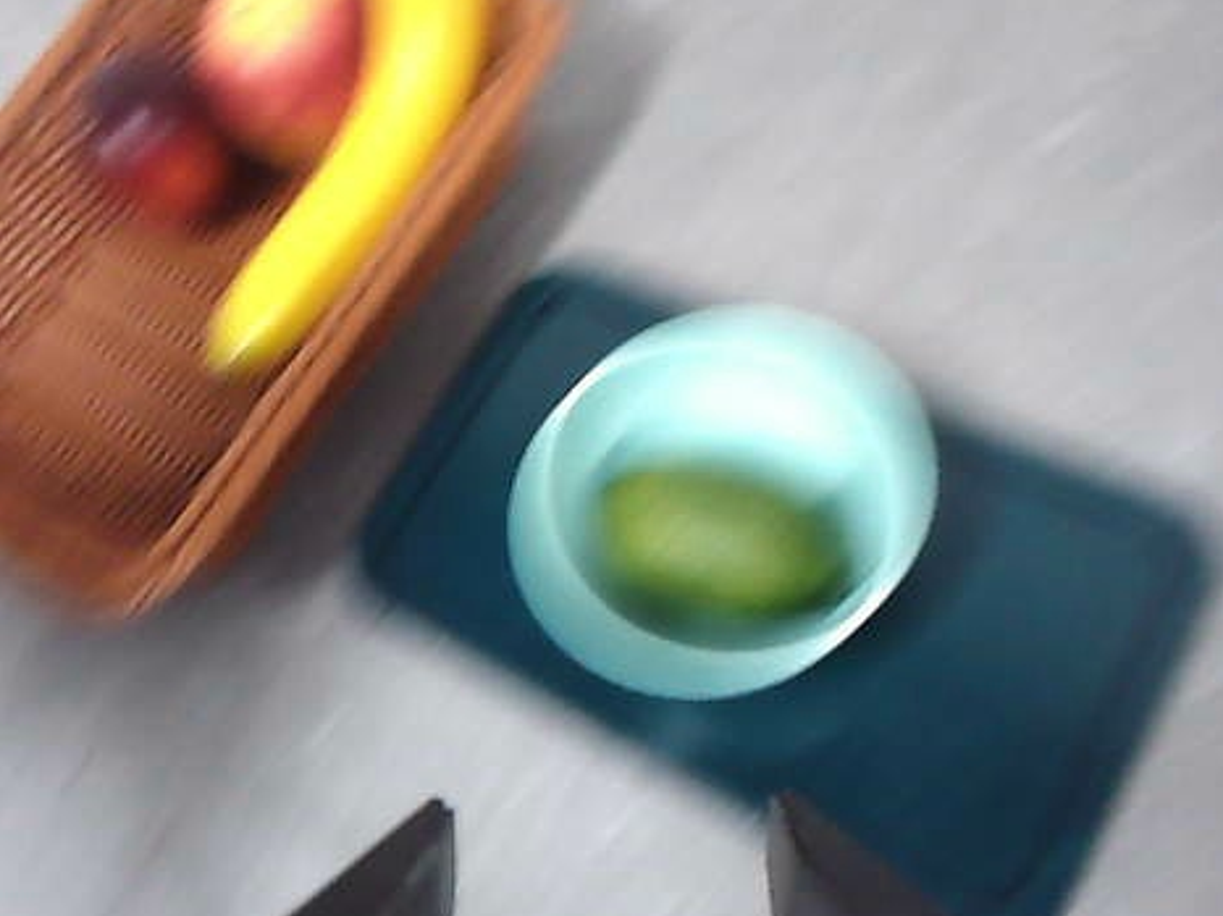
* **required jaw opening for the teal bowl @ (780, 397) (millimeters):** 117
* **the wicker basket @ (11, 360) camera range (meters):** 0.482
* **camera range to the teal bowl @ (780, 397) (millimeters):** 389
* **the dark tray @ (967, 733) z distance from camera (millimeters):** 376
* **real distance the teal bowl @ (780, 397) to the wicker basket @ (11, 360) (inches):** 12.4
